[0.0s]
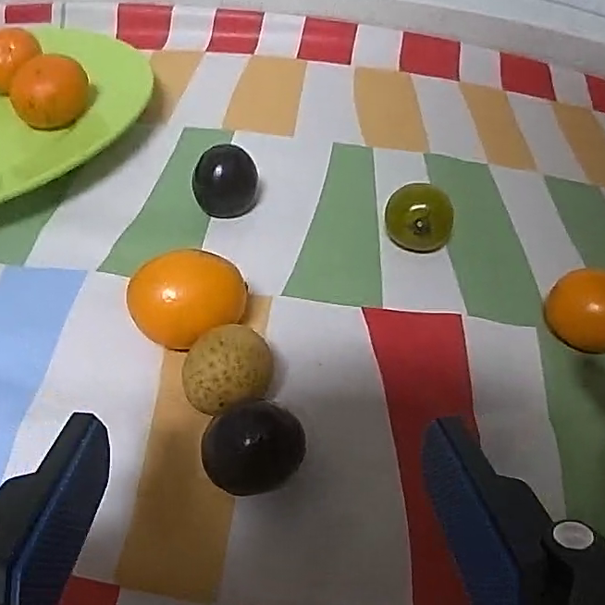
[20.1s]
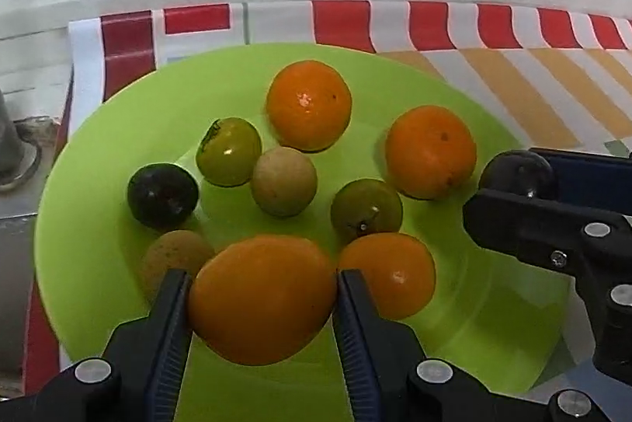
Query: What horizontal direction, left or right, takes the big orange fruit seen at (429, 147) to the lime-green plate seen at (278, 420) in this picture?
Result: Left
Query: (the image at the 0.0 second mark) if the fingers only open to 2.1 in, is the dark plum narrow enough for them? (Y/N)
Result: Y
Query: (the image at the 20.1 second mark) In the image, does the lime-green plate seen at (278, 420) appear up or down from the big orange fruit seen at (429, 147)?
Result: Down
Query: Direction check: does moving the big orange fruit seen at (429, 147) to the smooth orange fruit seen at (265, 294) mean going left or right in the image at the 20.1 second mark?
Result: Left
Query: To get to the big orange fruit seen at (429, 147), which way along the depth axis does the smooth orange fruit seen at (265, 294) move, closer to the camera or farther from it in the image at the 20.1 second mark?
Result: Farther
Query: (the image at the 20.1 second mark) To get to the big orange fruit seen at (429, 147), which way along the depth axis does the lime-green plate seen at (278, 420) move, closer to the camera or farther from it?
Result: Farther
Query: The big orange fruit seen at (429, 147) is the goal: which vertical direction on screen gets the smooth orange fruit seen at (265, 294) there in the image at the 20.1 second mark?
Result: Up
